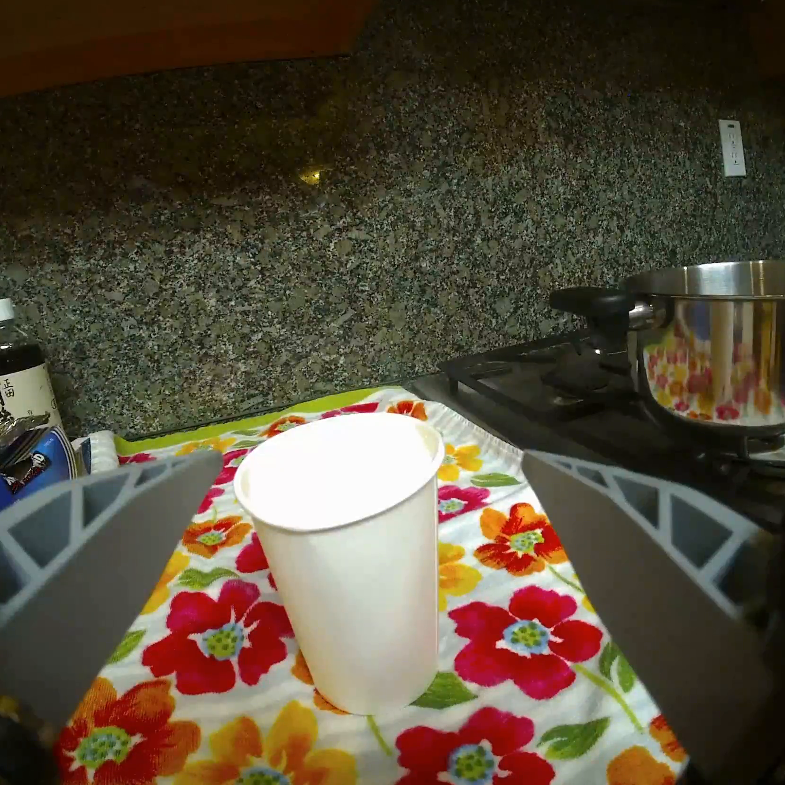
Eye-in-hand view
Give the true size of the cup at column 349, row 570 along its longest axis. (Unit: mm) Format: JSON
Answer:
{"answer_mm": 124}
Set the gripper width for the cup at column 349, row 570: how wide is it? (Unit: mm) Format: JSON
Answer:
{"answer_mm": 65}
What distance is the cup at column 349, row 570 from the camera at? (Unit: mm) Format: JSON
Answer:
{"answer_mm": 148}
